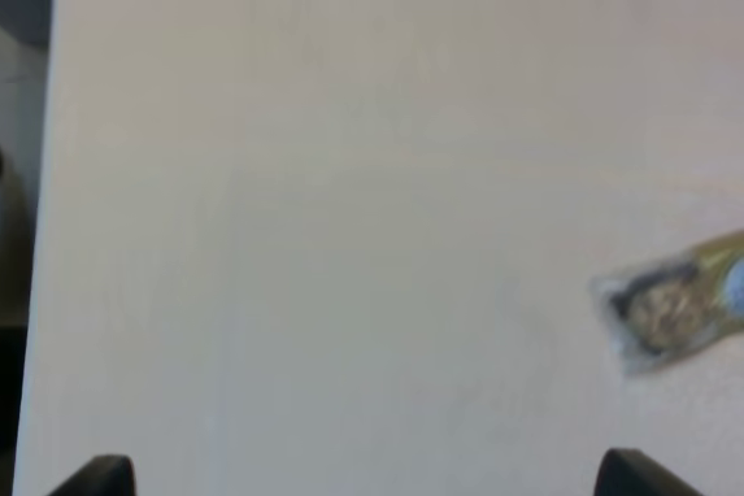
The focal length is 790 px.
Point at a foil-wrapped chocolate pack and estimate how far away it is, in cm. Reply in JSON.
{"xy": [679, 301], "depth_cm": 34.3}
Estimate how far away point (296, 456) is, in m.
0.380
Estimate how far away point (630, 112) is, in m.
0.386
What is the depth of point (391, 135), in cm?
40.0
